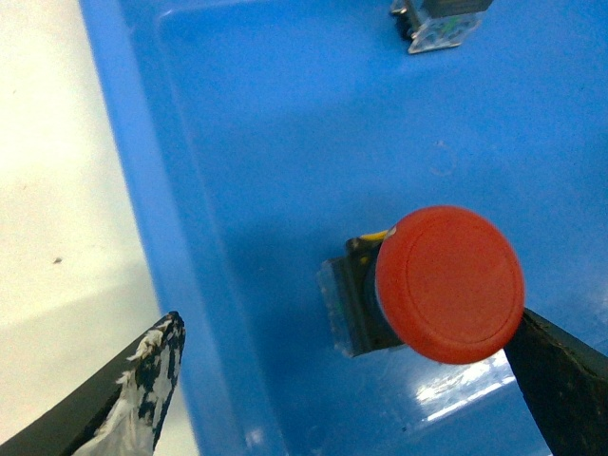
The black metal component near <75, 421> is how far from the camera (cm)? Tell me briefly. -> It's roughly 6.3 cm from the lens.
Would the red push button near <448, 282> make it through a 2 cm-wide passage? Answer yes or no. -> No.
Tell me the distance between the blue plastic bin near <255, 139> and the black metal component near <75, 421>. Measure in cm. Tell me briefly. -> Best guess: 13.3 cm.
